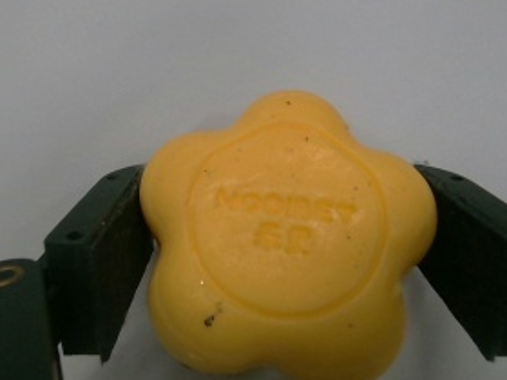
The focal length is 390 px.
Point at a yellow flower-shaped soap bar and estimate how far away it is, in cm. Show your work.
Pixel: (288, 212)
Endpoints: (156, 238), (431, 238)
Size in pixels = 431 - 156 = 275 px
Physical size ~ 4.9 cm
Depth = focal length * physical size / size in pixels = 390 * 4.9 / 275 = 6.9 cm
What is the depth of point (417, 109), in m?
0.126
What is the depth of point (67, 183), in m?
0.118
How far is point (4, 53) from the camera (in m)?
0.138
